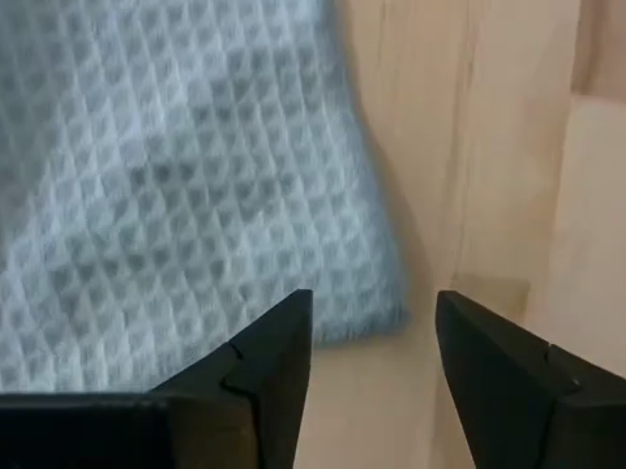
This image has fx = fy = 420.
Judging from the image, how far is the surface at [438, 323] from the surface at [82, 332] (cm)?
10.0 centimetres
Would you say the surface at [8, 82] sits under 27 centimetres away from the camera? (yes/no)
Yes
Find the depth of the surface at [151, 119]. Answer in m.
0.127 metres
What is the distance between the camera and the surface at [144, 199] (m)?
0.127 metres
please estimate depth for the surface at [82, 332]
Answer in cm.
12.5 centimetres
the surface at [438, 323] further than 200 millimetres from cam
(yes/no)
No
